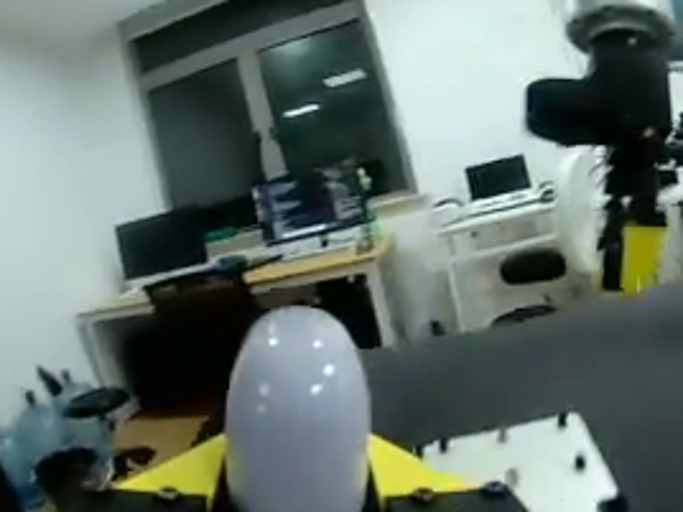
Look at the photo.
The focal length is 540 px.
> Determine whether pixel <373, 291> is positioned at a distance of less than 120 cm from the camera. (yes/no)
no
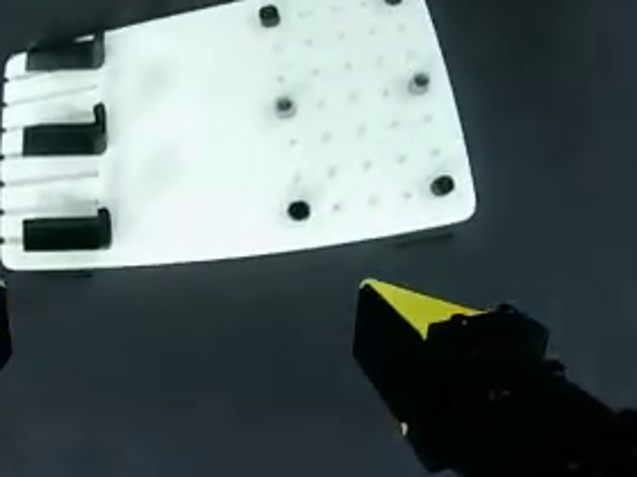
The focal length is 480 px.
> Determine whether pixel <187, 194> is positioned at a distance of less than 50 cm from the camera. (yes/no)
yes
